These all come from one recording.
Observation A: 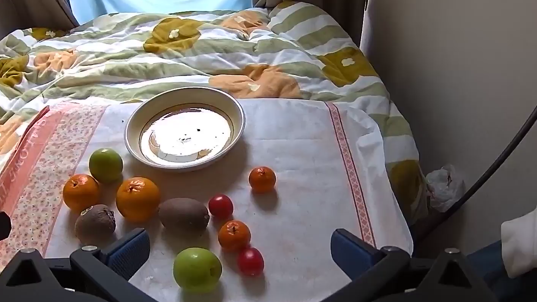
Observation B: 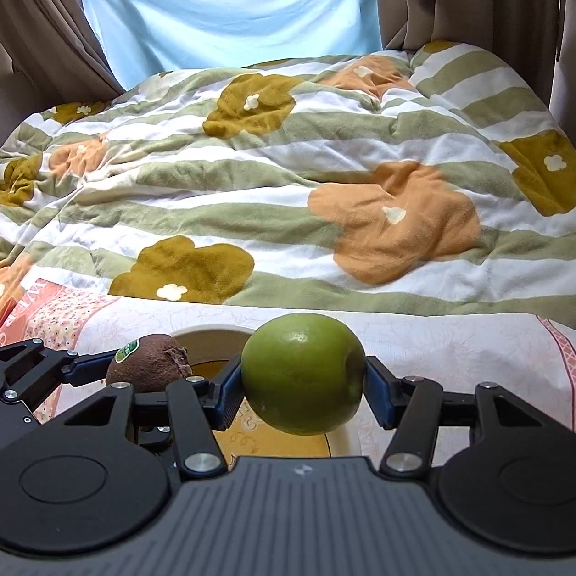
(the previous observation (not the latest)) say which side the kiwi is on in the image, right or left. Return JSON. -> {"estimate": "left"}
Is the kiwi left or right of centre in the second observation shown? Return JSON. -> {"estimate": "left"}
